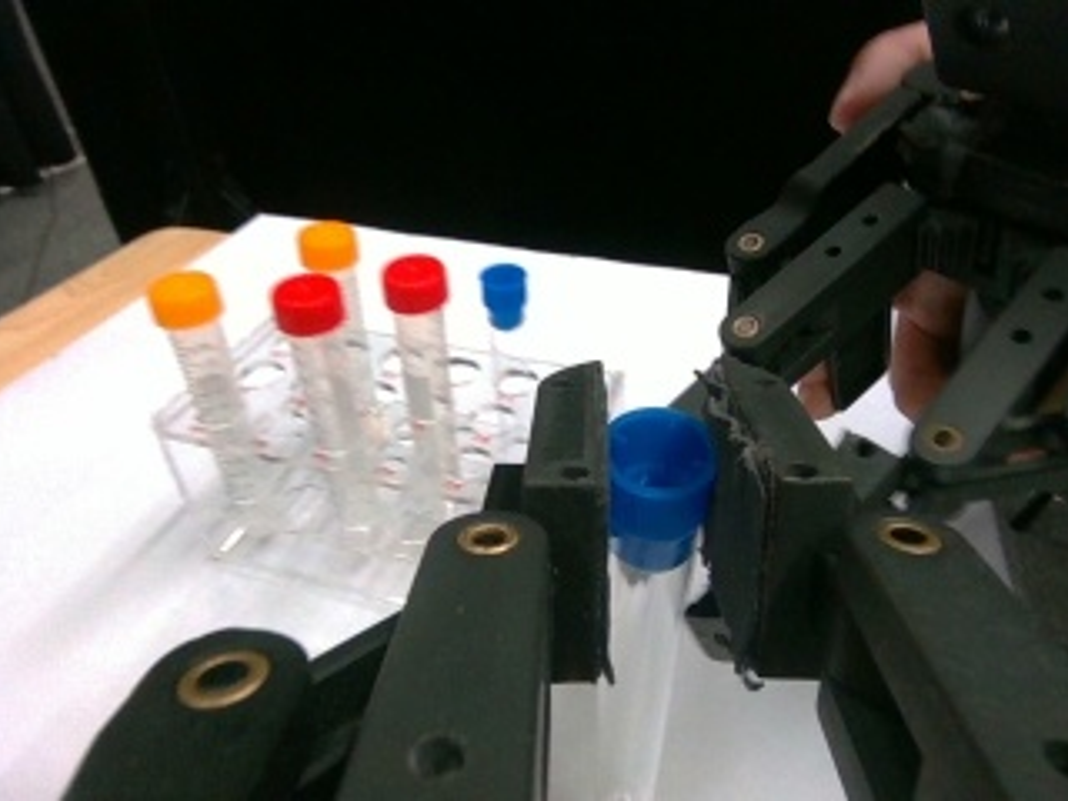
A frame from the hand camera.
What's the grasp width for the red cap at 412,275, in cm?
Approx. 1.8 centimeters
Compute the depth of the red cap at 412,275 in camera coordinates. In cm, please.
Approx. 22.7 centimeters
